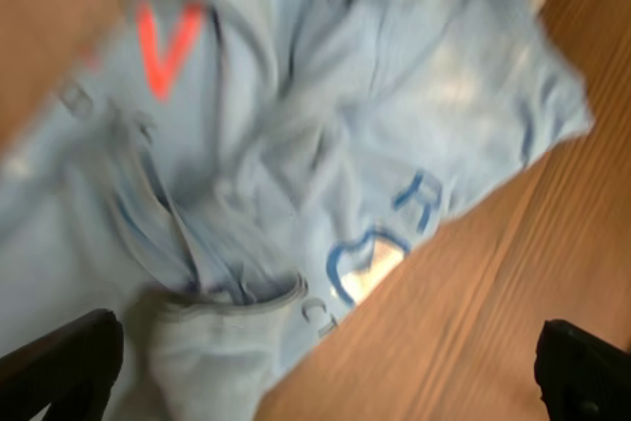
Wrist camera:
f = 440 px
Distance from the claw tips to the cloth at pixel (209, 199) is estimated at six inches.
